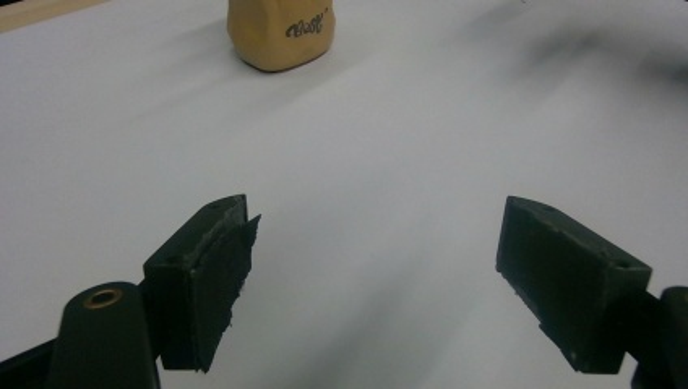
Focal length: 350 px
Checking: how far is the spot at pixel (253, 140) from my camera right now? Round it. 0.23m
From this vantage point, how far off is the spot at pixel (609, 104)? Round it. 0.29m
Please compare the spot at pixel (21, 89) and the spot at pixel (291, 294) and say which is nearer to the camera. The spot at pixel (291, 294)
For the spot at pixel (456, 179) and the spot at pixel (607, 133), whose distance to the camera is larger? The spot at pixel (607, 133)
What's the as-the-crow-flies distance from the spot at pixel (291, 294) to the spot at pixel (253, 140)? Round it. 0.11m
